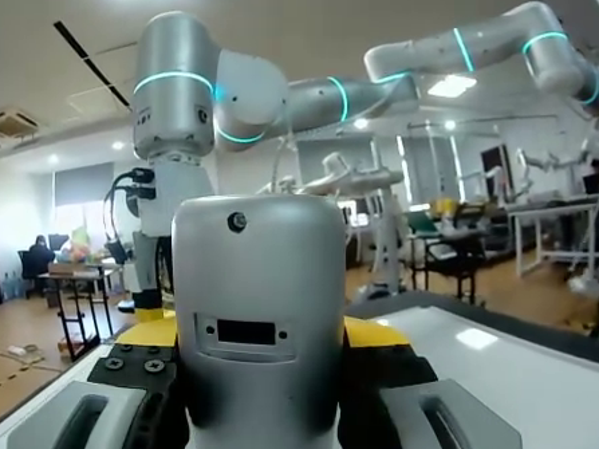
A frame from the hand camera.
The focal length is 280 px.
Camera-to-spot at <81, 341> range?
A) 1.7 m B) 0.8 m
A
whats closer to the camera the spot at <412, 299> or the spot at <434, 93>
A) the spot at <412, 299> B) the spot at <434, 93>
A
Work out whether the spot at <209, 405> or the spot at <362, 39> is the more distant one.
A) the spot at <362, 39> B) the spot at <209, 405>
A
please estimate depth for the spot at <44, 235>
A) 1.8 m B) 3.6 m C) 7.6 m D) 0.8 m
B
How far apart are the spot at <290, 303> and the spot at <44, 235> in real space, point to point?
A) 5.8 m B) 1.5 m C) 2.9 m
A
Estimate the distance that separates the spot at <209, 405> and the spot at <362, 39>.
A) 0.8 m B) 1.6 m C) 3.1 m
C
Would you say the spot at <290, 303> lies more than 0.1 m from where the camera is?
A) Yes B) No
B
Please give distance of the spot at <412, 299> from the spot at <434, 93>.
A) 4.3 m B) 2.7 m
A
